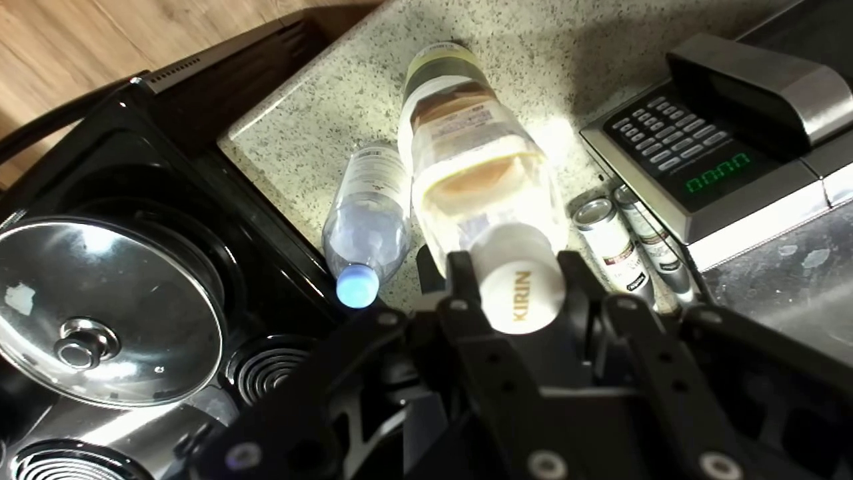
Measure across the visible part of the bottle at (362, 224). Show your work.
Physical span ≈ 7.6 cm
Edge pixels: (325, 224), (409, 225)
Apparent span = √((409 - 325)² + (225 - 224)²) = 84 px
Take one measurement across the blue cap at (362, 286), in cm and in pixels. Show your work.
Physical span ≈ 3.2 cm
Edge pixels: (336, 286), (378, 286)
Apparent span = 378 - 336 = 42 px
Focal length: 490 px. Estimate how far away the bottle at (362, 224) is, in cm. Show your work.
Distance = focal length × physical span / apparent span = 490 × 7.6 / 84 = 44.3 cm
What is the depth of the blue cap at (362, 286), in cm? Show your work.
Distance = focal length × physical span / apparent span = 490 × 3.2 / 42 = 37.3 cm
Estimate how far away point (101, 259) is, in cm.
49.9
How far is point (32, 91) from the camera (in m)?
1.381
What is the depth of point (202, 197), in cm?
55.4
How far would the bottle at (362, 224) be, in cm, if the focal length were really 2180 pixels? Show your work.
Distance = focal length × physical span / apparent span = 2180 × 7.6 / 84 = 197.2 cm
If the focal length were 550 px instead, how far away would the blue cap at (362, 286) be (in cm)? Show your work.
Distance = focal length × physical span / apparent span = 550 × 3.2 / 42 = 41.9 cm
